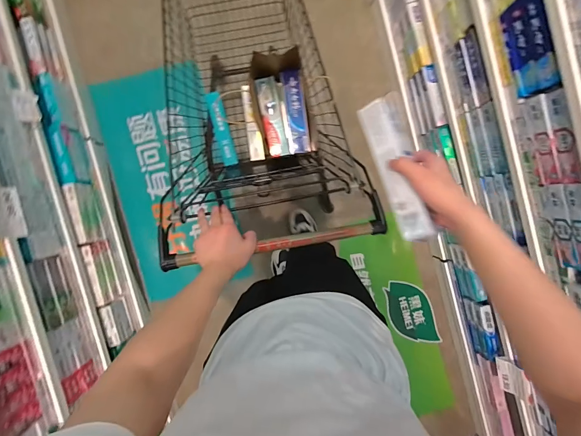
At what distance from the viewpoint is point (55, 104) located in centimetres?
125.6

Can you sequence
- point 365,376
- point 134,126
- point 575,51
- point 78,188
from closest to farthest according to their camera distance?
point 365,376 < point 575,51 < point 78,188 < point 134,126

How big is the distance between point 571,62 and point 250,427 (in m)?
0.94

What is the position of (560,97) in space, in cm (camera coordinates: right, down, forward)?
(64.6, -28.9, 78.2)

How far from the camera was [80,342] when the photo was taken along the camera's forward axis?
1085mm

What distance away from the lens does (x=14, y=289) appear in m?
0.89

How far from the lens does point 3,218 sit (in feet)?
2.95

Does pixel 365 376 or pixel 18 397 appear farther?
pixel 18 397

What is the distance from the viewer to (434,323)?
1572 millimetres

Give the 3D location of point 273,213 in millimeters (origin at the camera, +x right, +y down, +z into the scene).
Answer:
(-79, -22, 1505)

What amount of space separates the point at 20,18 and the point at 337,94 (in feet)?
4.32

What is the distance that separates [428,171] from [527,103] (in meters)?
0.68

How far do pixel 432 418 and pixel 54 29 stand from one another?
8.205 feet

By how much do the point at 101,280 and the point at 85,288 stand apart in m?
0.08

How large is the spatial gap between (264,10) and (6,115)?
890mm

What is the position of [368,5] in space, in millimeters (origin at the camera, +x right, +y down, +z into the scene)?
(363, -989, 1523)

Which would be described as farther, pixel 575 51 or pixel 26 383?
pixel 26 383

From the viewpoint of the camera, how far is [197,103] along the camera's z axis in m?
1.03

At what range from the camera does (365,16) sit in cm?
153.5

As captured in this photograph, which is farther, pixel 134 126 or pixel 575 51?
pixel 134 126

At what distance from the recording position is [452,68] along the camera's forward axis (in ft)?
3.69

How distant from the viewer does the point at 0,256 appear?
0.88 meters

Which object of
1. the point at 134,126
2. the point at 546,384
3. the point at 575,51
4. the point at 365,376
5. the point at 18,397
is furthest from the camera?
the point at 134,126
